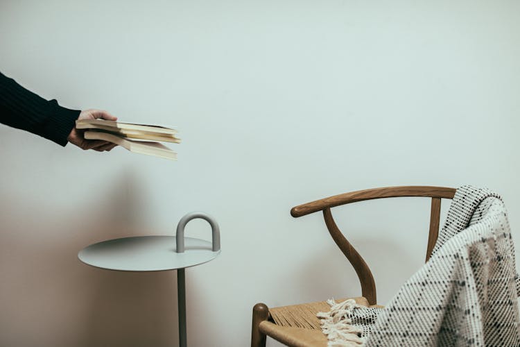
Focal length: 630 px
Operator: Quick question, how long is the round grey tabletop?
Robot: ~0.35 m.
